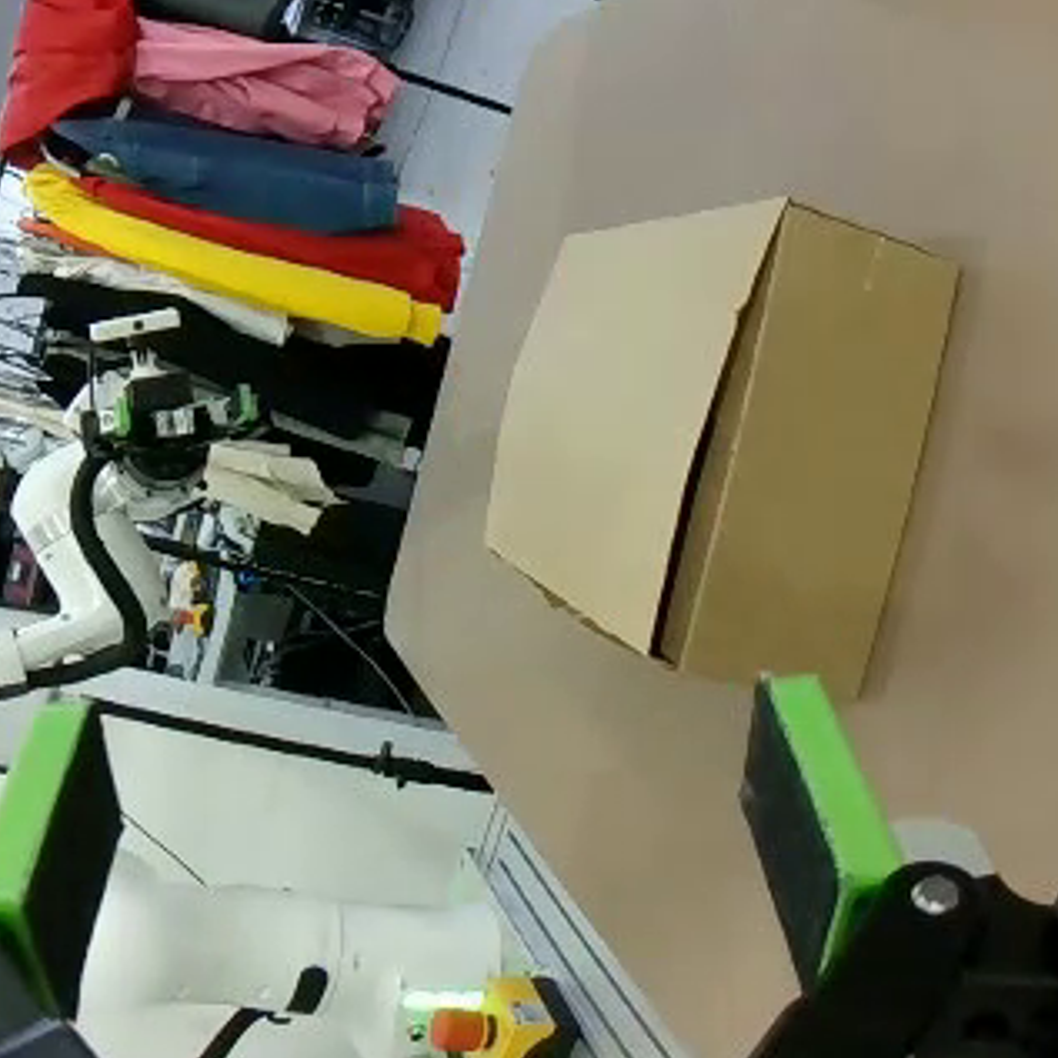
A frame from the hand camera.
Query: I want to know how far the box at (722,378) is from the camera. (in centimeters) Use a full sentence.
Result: The distance from the camera to the box at (722,378) is 45.2 centimeters.
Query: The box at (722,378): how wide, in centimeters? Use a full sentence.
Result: Width-wise, the box at (722,378) comes in at 18.2 centimeters.
